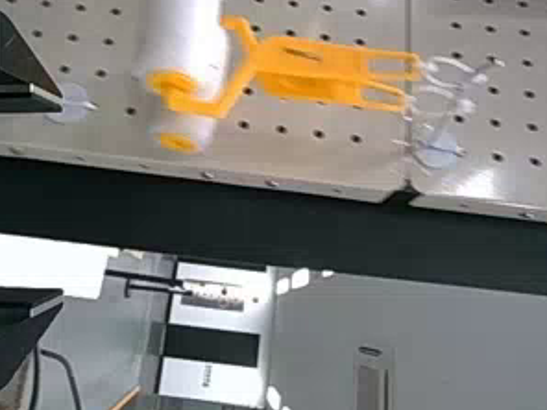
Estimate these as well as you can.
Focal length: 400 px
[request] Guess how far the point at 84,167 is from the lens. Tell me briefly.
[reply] Looks like 13in.
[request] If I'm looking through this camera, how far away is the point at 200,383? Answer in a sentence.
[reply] I'd say 174in.
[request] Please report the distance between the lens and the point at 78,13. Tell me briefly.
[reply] Approximately 12in.
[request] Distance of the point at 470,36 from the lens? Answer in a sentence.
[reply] The camera is 14in from the point at 470,36.
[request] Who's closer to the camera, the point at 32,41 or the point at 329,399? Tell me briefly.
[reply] Going with the point at 32,41.
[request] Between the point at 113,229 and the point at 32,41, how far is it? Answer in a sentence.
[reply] I'd say 7in.
